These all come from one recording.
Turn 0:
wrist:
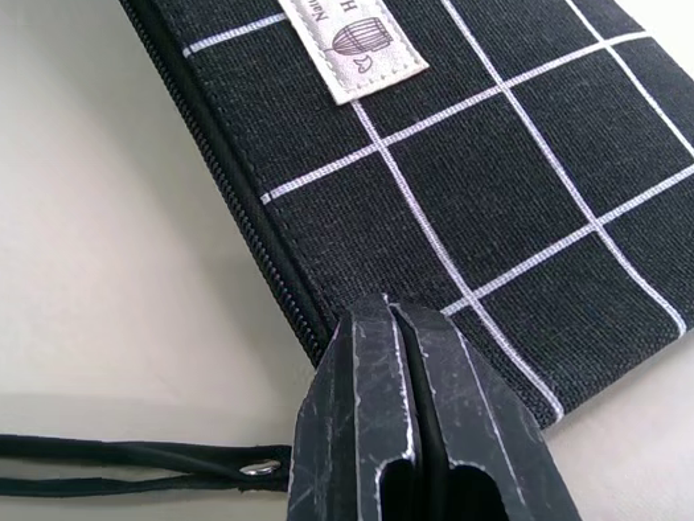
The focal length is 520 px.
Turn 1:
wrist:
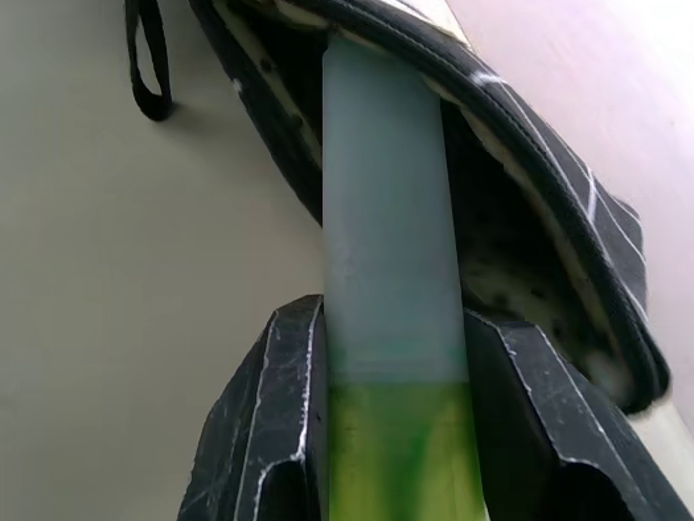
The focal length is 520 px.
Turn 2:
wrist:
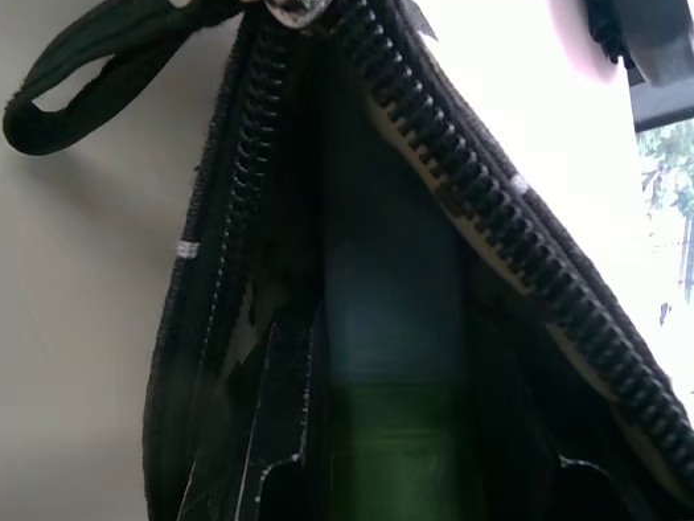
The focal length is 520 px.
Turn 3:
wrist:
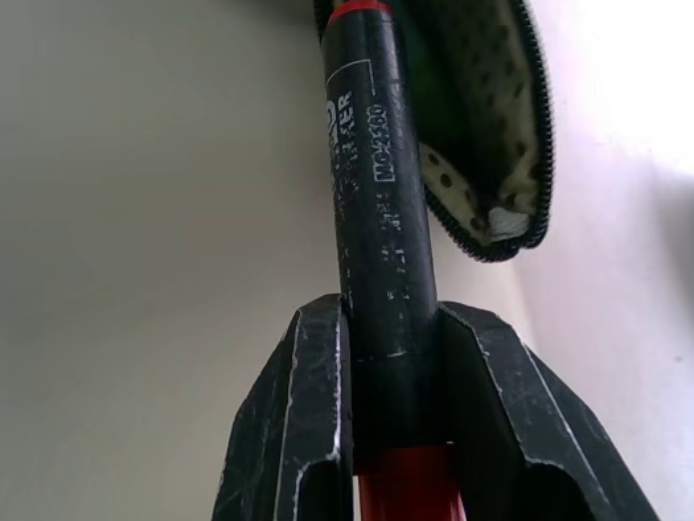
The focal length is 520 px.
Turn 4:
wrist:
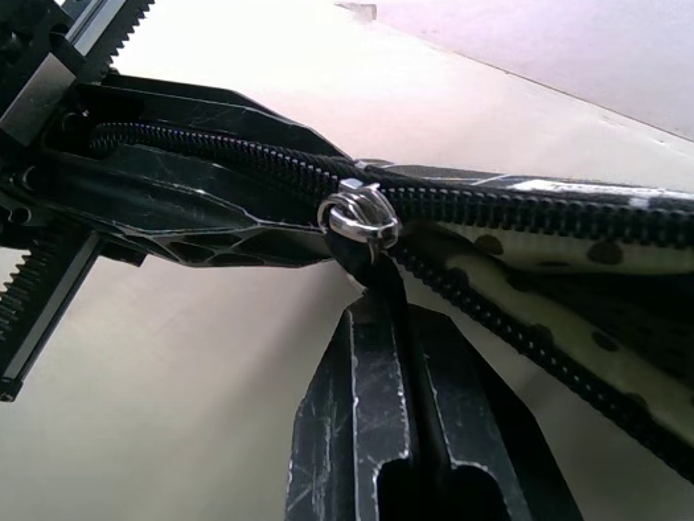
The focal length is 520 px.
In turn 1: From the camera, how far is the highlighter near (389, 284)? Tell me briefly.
Roughly 8.7 centimetres.
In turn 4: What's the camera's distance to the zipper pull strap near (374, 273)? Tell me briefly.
It's about 8.5 centimetres away.
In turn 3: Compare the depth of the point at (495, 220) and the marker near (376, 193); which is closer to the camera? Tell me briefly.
The marker near (376, 193) is nearer the lens.
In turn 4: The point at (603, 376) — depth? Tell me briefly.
It's 7.0 centimetres away.
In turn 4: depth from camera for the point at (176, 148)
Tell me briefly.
The depth is 11.2 centimetres.
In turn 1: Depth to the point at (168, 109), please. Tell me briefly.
The camera is 16.2 centimetres from the point at (168, 109).
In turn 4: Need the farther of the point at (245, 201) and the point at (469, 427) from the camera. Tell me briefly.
The point at (245, 201) lies farther out.
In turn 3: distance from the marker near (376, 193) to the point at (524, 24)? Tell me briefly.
Somewhere around 7.0 centimetres.
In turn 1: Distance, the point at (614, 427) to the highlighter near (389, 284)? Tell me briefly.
That's roughly 3.9 centimetres.
